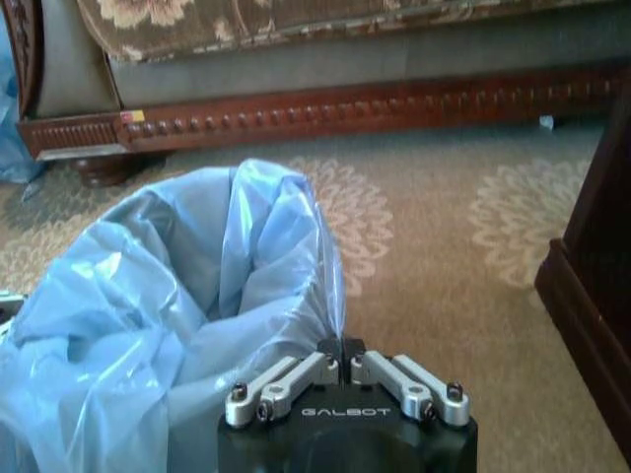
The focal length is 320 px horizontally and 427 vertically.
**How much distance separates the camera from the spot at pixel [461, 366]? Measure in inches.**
18.4 inches.

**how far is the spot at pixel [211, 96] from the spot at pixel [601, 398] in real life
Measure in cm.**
81.1 centimetres or so.

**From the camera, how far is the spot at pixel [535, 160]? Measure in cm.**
The camera is 77.6 centimetres from the spot at pixel [535, 160].

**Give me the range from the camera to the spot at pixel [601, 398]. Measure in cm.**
Depth: 40.6 centimetres.

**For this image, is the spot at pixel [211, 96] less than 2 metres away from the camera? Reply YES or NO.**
YES

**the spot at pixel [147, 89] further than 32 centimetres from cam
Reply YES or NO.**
YES

